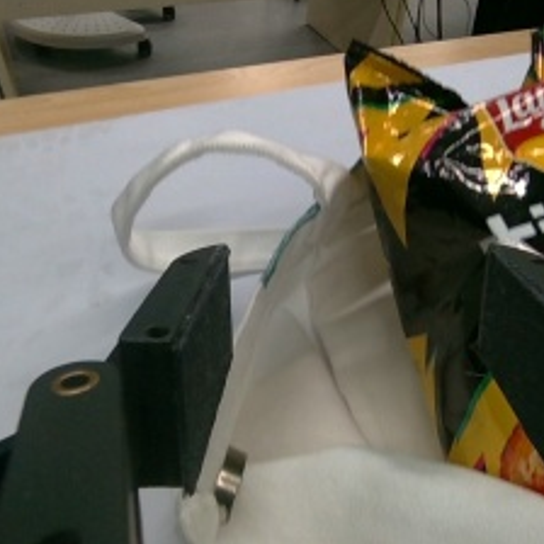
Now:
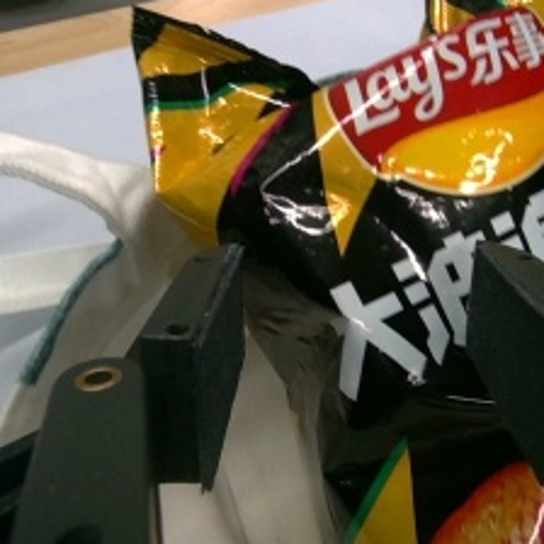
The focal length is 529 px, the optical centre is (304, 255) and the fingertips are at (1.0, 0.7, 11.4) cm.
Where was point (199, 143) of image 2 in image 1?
[384, 133]
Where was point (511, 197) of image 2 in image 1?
out of view
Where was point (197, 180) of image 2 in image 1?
[392, 153]
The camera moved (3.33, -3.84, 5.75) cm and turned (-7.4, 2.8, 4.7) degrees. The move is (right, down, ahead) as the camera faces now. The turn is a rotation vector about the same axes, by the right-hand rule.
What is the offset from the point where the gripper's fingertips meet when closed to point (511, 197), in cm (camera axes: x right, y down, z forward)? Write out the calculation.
In image 1: out of view, so can't triangulate
Depth by eye ≈ 12.9 cm
Right of the camera = (x − centre x) × depth ÷ focal length = (511 − 304) × 12.9 ÷ 529 = 5.0 cm
Down from the camera = (y − centre y) × depth ÷ focal length = (197 − 255) × 12.9 ÷ 529 = -1.4 cm
Offset = (right, down, depth) − fingertips = (5.0, -1.4, 12.9) − (1.0, 0.7, 11.4) = (4.0, -2.1, 1.5) cm
Between the fingers? no
